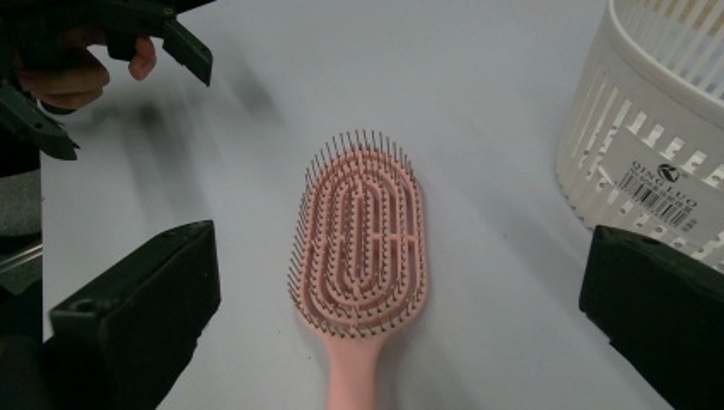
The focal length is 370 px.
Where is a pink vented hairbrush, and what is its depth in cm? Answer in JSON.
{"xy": [357, 277], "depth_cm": 19.4}
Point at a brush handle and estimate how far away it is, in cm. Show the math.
Position in the image: (352, 354)
Endpoints: (330, 374), (374, 374)
Size in pixels = 374 - 330 = 44 px
Physical size ≈ 1.9 cm
Depth = focal length · physical size / size in pixels = 370 · 1.9 / 44 = 16.0 cm
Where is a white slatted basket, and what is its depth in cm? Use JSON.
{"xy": [639, 166], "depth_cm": 15.3}
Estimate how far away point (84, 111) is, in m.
0.327
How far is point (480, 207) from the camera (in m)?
0.222
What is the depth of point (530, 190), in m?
0.224
